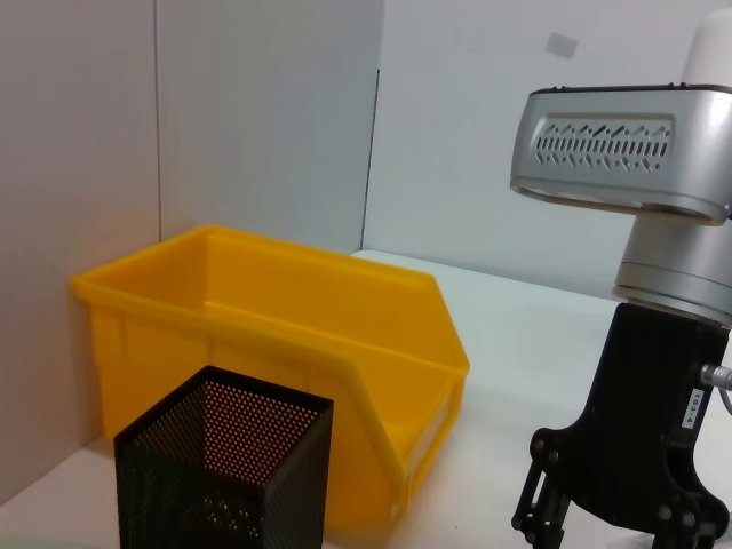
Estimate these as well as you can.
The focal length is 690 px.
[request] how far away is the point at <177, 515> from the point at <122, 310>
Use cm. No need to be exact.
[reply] Straight line: 15 centimetres.
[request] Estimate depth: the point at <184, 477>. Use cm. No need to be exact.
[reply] I'd estimate 28 centimetres.
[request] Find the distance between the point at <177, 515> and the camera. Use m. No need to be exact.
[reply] About 0.29 metres from the camera.
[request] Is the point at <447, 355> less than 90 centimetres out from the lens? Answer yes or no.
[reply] Yes
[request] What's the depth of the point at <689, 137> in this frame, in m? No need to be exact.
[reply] I'd estimate 0.24 metres.
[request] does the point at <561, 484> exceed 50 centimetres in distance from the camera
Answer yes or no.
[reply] No
